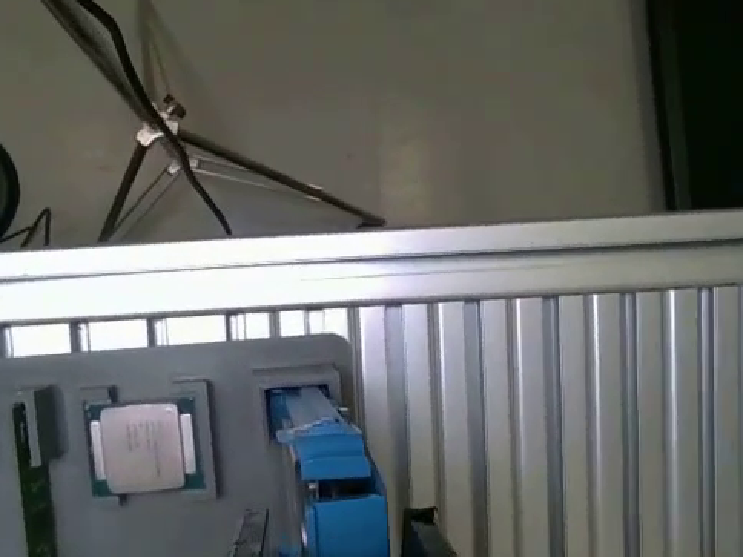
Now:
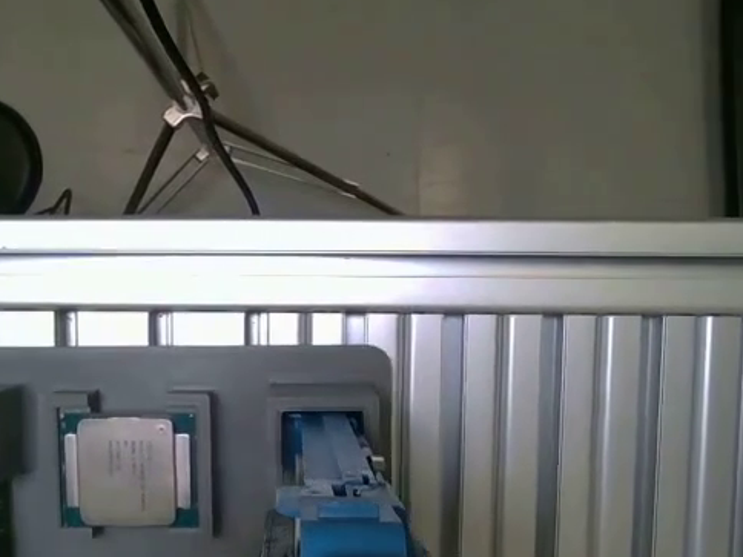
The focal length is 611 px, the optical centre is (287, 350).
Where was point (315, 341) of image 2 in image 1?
[283, 333]
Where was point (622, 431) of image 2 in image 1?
[536, 388]
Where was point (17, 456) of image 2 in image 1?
[53, 442]
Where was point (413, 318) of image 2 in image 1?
[362, 309]
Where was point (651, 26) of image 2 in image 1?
[585, 22]
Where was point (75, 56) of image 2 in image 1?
[44, 80]
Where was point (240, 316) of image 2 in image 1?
[221, 318]
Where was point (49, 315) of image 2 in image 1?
[65, 327]
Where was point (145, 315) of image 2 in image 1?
[143, 322]
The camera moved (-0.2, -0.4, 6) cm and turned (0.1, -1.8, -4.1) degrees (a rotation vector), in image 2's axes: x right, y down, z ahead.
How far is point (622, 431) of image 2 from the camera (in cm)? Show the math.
Same point in image 1: (536, 388)
Lens distortion: small
With the camera's turn undone = (536, 388) rotated by (-0.1, 1.8, 4.1) degrees = (555, 408)
Parallax in x = 555 − 622 = -67 px
Pixels from centre = 555 − 287 = 268 px
Depth = (focal length × move right − pixels from centre × move ahead) / parallax = (611 × (-0.2) − 268 × 6) / (-67) = (-122.2 − 1608) / (-67) = -1730.2 / (-67) = 25.8 cm
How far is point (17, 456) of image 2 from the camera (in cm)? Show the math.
Same point in image 1: (53, 442)
Lens distortion: small
With the camera's turn undone = (53, 442) rotated by (-0.1, 1.8, 4.1) degrees = (69, 426)
Parallax in x = 69 − 17 = 52 px
Pixels from centre = 69 − 287 = -218 px
Depth = (focal length × move right − pixels from centre × move ahead) / parallax = (611 × (-0.2) − (-218) × 6) / 52 = (-122.2 − (-1308)) / 52 = 1185.8 / 52 = 22.8 cm
